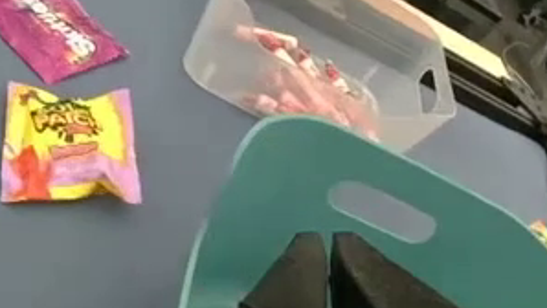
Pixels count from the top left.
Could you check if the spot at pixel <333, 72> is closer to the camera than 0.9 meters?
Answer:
Yes.
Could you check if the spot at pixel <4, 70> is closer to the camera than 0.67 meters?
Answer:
Yes.
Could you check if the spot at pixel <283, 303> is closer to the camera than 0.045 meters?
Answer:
No.
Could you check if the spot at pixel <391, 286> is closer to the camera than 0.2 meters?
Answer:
Yes.
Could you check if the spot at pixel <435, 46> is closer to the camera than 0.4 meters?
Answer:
No.
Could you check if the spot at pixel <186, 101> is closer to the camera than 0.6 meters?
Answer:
Yes.
